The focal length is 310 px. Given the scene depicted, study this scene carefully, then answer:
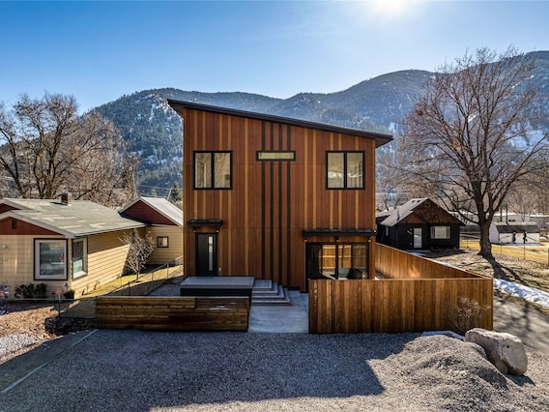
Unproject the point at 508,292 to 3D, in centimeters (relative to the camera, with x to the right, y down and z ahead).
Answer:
(929, 343, 1269)

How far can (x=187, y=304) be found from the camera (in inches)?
320

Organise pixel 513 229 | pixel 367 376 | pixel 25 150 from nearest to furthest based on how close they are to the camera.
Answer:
pixel 367 376, pixel 25 150, pixel 513 229

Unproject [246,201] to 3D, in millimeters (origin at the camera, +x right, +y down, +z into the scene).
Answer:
(-1080, -169, 12198)

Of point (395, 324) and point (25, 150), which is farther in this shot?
point (25, 150)

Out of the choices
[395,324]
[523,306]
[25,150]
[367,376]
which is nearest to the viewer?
[367,376]

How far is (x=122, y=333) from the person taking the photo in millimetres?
7970

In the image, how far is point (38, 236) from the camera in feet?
37.8

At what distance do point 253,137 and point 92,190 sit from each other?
18.8 meters

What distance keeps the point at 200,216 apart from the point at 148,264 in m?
9.16

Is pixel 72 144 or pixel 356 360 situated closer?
pixel 356 360

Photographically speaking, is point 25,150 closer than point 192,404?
No

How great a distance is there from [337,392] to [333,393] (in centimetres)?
8

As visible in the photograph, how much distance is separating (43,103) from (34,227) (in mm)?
15111

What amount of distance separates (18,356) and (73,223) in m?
6.74

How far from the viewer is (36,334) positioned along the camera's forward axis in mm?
8266

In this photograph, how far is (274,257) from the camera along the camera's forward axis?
12050mm

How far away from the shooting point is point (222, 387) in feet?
18.0

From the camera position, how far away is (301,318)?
29.7 ft

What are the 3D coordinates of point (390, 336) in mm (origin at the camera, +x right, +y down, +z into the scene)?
(2878, 3247, 7918)

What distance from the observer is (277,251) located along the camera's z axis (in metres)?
12.1

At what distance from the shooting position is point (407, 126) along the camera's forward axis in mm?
22749

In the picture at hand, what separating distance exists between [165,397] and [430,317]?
659 cm
